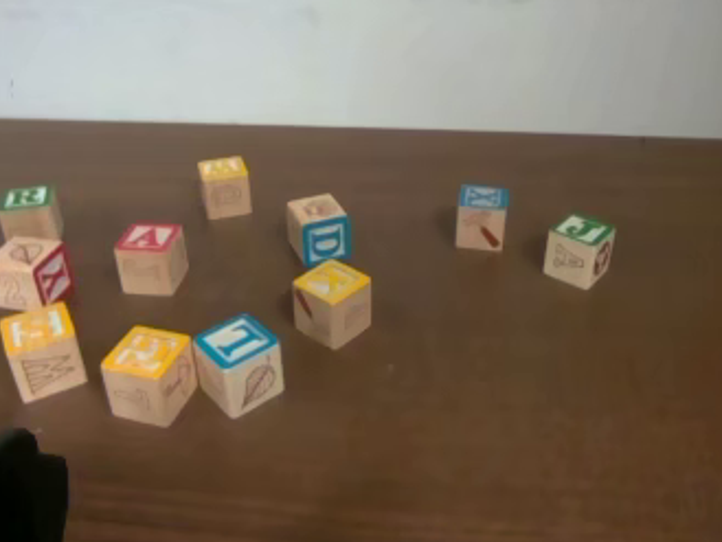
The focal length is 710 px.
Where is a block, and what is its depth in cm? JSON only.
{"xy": [235, 347], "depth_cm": 33.1}
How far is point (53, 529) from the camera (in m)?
0.096
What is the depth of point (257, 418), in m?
0.335
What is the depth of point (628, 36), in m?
0.597
